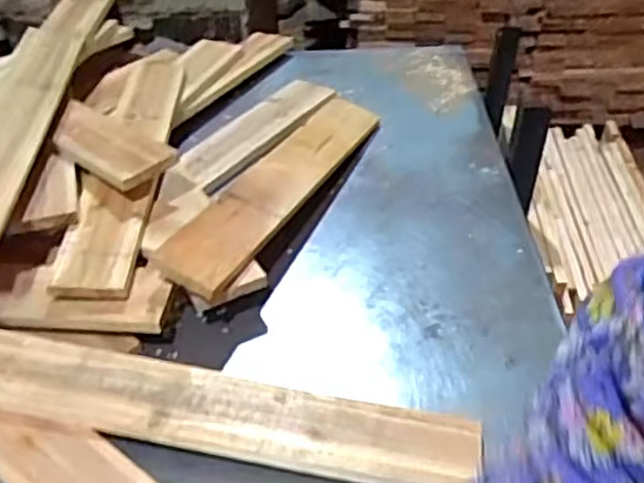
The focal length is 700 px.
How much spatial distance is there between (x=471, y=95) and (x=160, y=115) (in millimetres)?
485

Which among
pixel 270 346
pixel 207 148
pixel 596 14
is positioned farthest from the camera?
pixel 596 14

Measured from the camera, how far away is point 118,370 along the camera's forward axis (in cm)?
64.6

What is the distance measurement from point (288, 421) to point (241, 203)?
0.284 meters

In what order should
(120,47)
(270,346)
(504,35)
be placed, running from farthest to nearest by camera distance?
(120,47) > (504,35) > (270,346)

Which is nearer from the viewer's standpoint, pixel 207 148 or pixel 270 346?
pixel 270 346

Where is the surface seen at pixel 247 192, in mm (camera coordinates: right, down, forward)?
(-88, -58, 823)

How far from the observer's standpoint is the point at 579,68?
1944 millimetres

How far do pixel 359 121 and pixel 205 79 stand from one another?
261mm

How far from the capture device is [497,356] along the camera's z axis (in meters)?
0.702

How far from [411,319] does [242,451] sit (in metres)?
0.249

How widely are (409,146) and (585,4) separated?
1.088m

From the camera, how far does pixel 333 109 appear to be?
105.6 cm

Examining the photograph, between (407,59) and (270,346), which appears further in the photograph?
(407,59)

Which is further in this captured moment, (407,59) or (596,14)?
(596,14)

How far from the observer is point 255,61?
3.891ft

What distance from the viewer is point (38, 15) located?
1298 millimetres

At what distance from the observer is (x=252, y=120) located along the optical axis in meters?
1.048

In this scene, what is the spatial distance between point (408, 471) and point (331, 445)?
0.068 metres

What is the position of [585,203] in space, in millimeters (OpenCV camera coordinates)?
(437, -62, 1176)

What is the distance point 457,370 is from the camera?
685 mm

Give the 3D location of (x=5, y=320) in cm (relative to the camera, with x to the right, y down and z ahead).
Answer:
(-32.0, 8.0, 69.7)

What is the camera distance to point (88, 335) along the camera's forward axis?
69.9 centimetres
